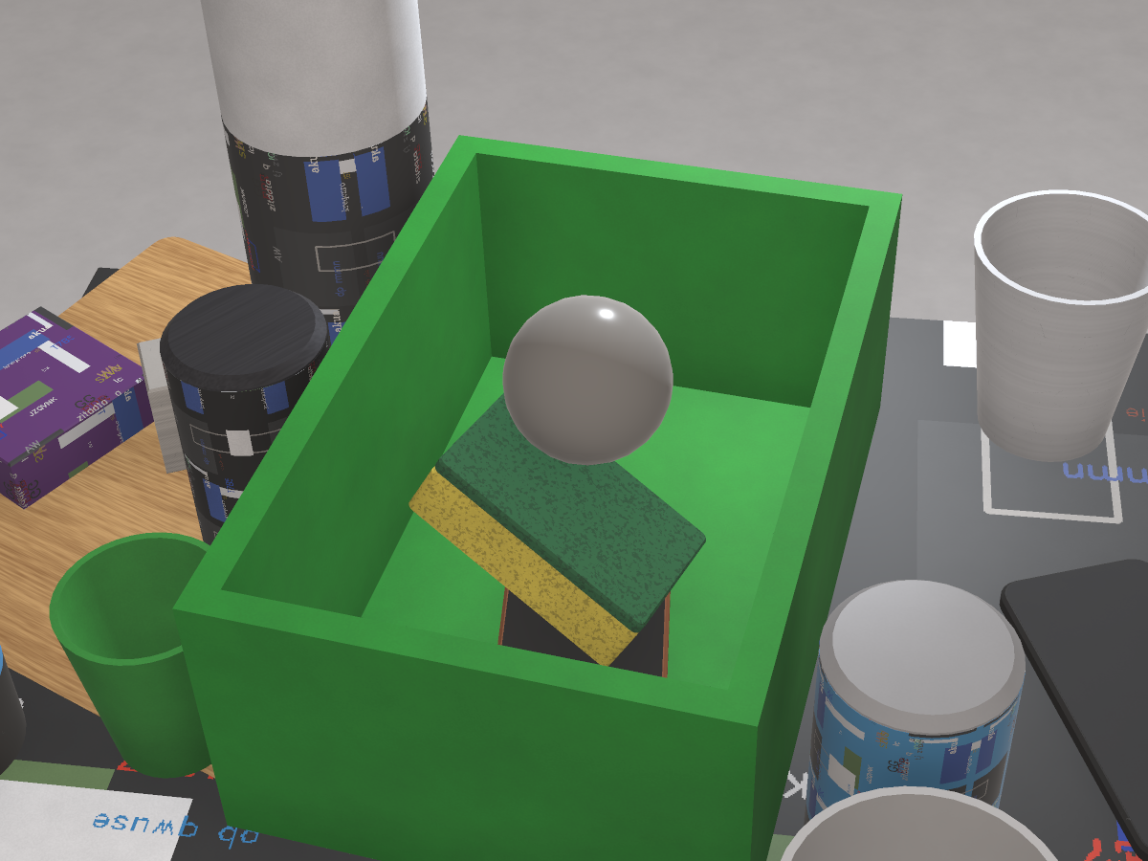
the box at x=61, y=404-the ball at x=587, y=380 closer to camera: ball
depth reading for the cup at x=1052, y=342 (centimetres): 79
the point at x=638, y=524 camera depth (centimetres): 74
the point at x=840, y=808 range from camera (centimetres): 57
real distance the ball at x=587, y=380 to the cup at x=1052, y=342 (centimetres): 22
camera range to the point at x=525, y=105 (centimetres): 262
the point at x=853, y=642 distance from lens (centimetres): 60
